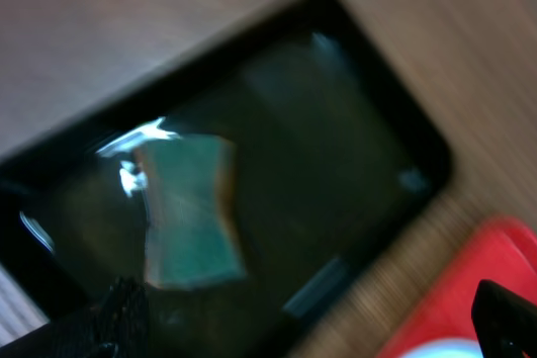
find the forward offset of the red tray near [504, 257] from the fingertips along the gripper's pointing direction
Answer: About 17.7 centimetres along the axis.
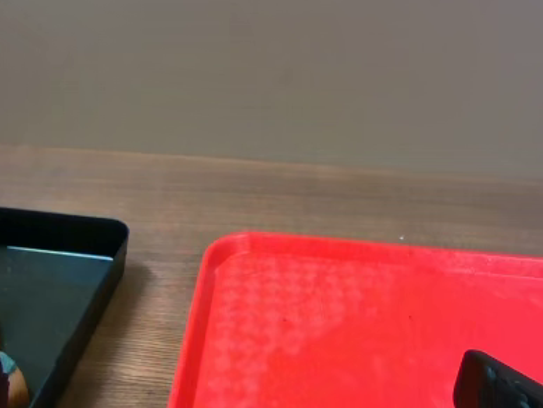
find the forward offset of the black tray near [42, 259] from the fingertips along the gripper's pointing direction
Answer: About 26.9 centimetres along the axis.
